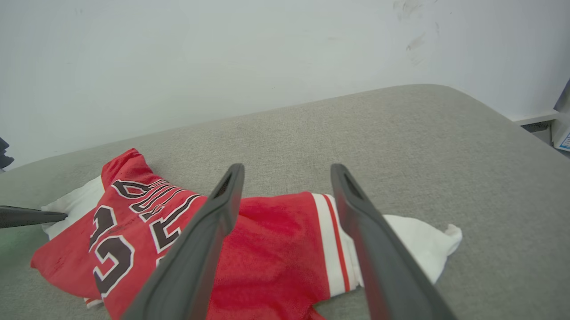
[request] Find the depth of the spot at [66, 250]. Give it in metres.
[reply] Roughly 0.210 m from the viewpoint.
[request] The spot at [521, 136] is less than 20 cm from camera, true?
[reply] no
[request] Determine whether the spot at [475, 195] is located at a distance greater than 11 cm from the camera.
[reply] yes
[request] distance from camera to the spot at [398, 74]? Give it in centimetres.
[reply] Estimated at 57.6 cm.
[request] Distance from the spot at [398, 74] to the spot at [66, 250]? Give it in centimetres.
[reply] It comes to 72.0 cm.
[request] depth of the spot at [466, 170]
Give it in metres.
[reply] Approximately 0.228 m.
